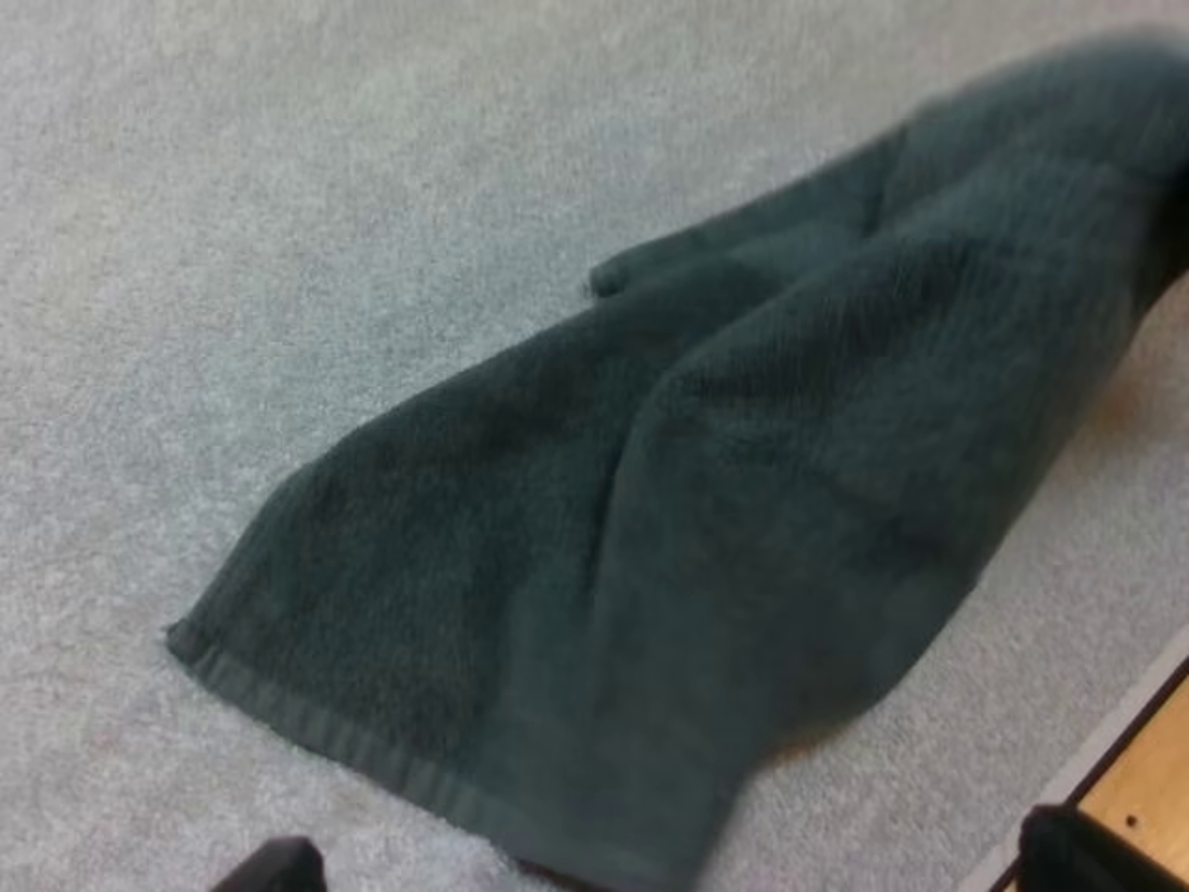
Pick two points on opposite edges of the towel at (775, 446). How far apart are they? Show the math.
Actual span ≈ 17.7 cm
Edge pixels: (597, 268), (946, 617)
Apparent span = √((946 - 597)² + (617 - 268)²) = 494 px
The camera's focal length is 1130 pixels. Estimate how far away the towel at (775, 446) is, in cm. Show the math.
Depth = focal length · actual span / apparent span = 1130 · 17.7 / 494 = 40.5 cm
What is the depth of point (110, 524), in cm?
37.9
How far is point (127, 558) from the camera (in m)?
0.375
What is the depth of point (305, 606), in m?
0.366
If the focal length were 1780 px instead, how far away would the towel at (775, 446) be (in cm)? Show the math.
Depth = focal length · actual span / apparent span = 1780 · 17.7 / 494 = 63.8 cm
